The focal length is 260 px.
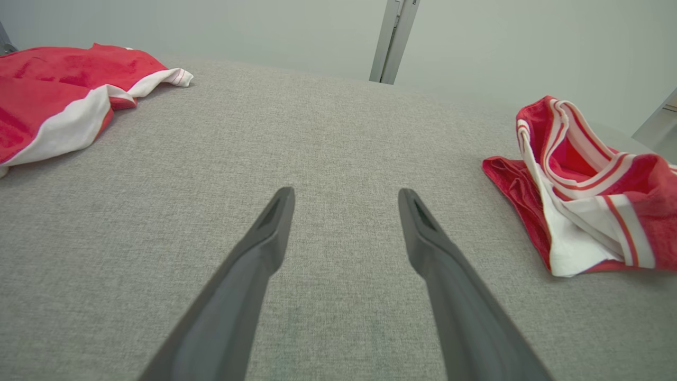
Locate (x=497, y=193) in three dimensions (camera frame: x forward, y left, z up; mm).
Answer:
(246, -154, -11)

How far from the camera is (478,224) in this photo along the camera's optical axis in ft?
0.707

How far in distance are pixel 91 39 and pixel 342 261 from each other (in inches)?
35.39

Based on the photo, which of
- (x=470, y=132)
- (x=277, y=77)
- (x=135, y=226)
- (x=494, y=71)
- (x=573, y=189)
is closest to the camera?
(x=135, y=226)

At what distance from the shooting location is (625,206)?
7.20 inches

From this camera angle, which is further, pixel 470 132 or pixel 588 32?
pixel 588 32

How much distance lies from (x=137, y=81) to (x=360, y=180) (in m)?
0.262

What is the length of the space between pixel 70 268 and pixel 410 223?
0.193 meters

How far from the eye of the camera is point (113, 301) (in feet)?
0.451

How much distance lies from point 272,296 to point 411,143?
0.209m

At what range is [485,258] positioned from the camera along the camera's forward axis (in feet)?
0.638

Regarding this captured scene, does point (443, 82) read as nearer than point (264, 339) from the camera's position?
No

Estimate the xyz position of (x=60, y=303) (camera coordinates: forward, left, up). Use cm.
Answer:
(13.1, 15.2, -6.6)

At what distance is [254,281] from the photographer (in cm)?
7.1

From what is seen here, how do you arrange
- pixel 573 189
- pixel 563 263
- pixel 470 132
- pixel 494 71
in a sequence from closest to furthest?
1. pixel 563 263
2. pixel 573 189
3. pixel 470 132
4. pixel 494 71

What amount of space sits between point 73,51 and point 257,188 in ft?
0.897

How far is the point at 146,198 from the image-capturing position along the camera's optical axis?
182 mm

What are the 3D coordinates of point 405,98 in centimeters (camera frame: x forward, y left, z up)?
(39.2, -10.4, 12.9)

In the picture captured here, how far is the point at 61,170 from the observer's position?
0.614 feet

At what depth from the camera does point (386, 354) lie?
0.146m

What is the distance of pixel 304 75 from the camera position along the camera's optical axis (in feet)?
1.304

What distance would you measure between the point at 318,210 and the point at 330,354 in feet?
0.310

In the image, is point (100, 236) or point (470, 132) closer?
point (100, 236)
